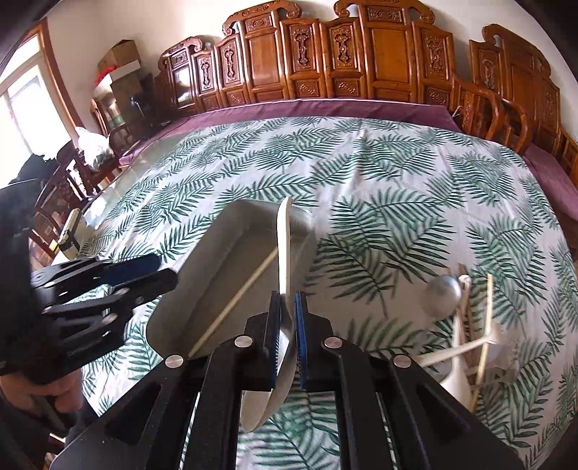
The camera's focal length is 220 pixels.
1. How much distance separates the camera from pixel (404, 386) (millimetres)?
The camera is 52 mm from pixel (404, 386).
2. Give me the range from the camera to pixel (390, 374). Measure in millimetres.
61 mm or so.
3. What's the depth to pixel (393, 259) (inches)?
The depth is 9.6 in.
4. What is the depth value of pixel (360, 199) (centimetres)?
31.4 cm, roughly.
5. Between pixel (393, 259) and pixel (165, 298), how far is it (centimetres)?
My estimate is 26.3 cm.
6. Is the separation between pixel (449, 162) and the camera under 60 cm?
yes
